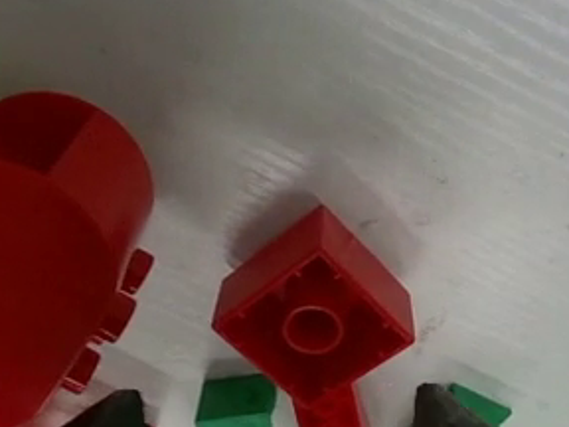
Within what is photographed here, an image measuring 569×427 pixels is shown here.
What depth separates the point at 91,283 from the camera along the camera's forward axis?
13.6cm

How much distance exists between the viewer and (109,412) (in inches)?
4.94

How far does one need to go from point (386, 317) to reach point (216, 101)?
2.26 inches

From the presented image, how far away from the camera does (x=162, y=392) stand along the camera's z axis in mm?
208

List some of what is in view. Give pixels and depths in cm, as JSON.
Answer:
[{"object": "red square brick", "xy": [313, 319], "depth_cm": 17.4}, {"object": "big red rounded brick", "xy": [8, 287], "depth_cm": 13.7}]

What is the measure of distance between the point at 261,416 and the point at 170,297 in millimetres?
37

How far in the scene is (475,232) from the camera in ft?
0.58

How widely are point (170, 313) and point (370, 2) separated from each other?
8.8cm

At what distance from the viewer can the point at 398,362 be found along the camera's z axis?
0.20 m

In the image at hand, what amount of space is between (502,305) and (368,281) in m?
0.04

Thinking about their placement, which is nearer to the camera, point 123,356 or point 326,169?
point 326,169

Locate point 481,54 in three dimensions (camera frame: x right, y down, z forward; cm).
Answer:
(3.9, -3.1, 15.8)

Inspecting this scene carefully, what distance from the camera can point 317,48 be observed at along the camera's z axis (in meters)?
0.16

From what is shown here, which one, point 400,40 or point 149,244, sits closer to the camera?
point 400,40

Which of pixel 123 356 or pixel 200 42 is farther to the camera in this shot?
pixel 123 356

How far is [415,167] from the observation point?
0.561ft

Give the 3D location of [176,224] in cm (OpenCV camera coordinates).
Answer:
(-2.5, 0.3, 18.2)

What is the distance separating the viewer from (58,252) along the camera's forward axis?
0.436ft
